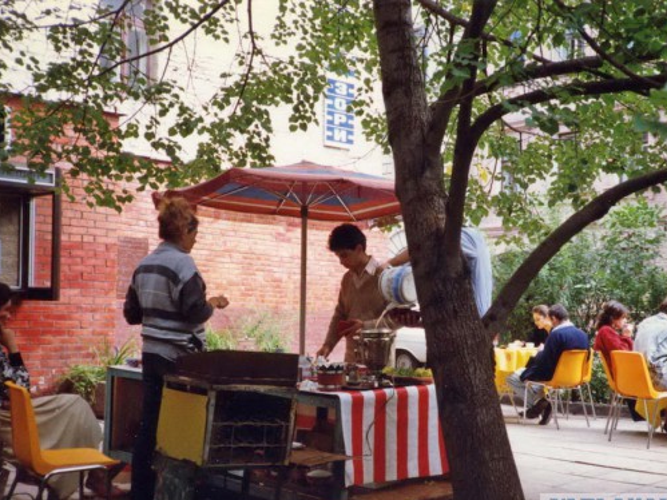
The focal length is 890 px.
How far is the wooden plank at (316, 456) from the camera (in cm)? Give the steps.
Opposite edges: (290, 451), (352, 459)
True span ≈ 34.4 cm
Span in pixels = √((352 - 290)² + (459 - 451)²) = 63 px
Distance = focal length × true span / span in pixels = 890 × 34.4 / 63 = 486.0 cm
